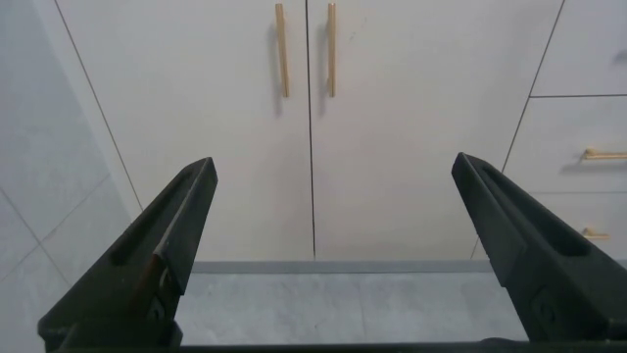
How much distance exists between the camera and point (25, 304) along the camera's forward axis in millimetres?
502

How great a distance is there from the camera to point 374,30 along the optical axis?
52.1 cm

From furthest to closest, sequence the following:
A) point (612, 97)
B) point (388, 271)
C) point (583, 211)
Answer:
point (388, 271) > point (583, 211) > point (612, 97)

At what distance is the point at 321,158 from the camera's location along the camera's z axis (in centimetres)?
66.9

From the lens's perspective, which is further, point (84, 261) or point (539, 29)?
point (84, 261)

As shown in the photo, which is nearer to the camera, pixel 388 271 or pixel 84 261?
pixel 84 261

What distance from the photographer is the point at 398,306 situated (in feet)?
2.843

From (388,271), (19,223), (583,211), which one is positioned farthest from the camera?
(388,271)

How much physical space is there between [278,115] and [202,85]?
14.9cm

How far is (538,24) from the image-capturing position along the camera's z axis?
512 millimetres

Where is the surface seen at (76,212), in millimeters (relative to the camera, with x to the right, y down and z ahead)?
(-453, 60, 605)

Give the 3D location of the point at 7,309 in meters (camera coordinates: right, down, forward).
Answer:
(-0.461, 0.194, 0.474)

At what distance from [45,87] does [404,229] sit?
779 millimetres

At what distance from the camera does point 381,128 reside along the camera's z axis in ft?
2.051

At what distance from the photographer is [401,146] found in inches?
25.51

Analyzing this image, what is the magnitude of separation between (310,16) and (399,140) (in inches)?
11.34

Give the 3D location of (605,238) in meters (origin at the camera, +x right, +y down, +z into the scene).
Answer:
(0.750, 0.148, 0.798)

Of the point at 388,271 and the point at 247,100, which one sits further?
the point at 388,271

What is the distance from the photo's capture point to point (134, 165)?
0.685 metres

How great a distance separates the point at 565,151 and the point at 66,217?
0.992 m

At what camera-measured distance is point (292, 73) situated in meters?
0.565

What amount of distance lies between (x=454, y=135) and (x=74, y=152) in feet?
2.419

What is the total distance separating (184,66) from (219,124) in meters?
0.121
